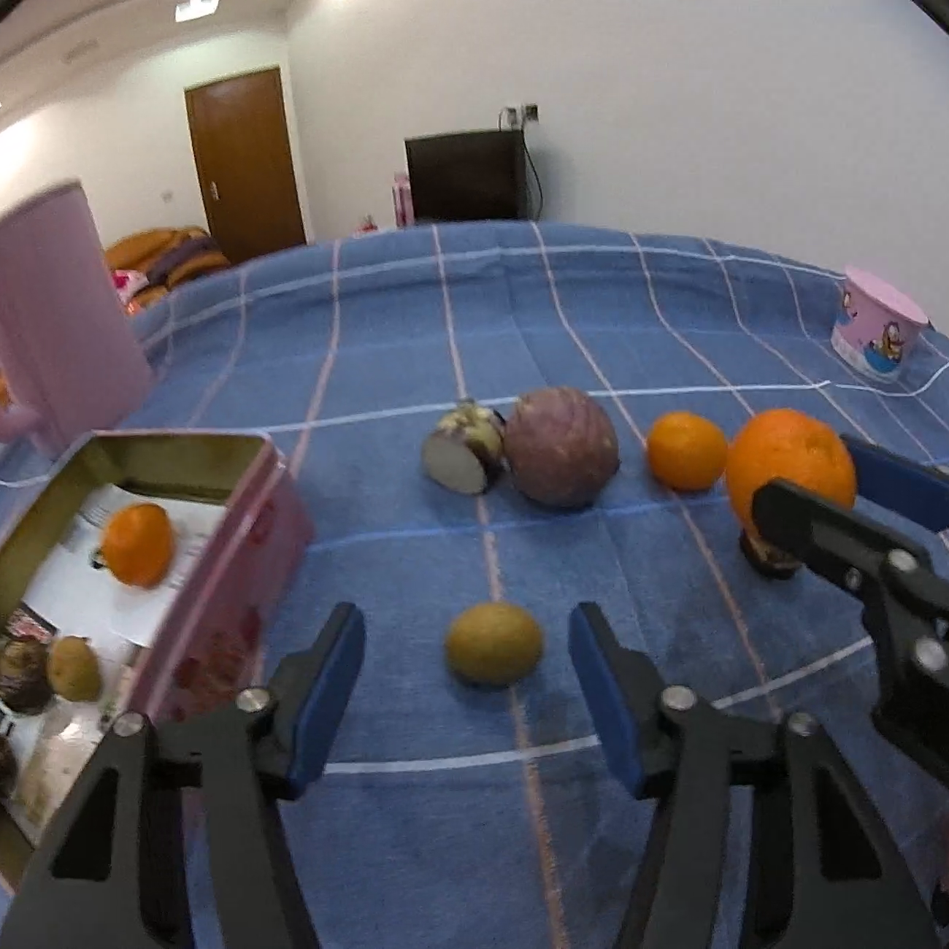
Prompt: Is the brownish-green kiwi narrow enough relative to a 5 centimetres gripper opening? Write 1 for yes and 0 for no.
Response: 1

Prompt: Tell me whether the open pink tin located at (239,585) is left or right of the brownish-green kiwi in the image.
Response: left

